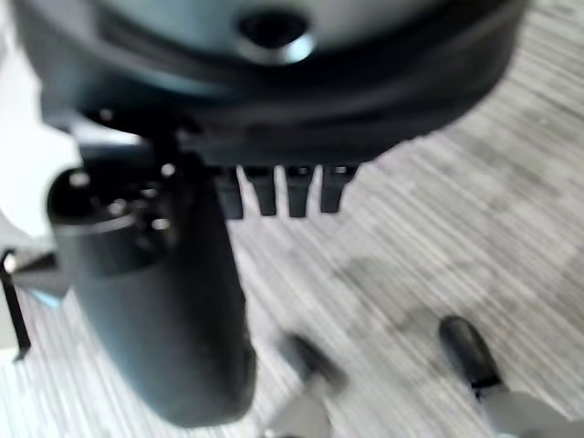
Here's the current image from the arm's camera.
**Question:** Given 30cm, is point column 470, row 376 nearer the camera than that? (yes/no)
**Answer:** No.

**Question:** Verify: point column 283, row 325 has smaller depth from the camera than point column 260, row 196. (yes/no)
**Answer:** No.

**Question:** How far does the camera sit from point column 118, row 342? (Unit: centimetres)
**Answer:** ~6.5cm.

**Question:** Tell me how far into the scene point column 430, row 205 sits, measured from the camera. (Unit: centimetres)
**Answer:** ~61.1cm.

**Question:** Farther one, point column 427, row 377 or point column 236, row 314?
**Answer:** Point column 427, row 377.

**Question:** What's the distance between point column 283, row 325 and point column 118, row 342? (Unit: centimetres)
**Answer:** ~67.1cm.

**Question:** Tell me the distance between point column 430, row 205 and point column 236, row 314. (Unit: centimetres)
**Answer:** ~62.3cm.

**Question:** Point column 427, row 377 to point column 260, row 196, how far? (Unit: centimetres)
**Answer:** ~59.7cm.

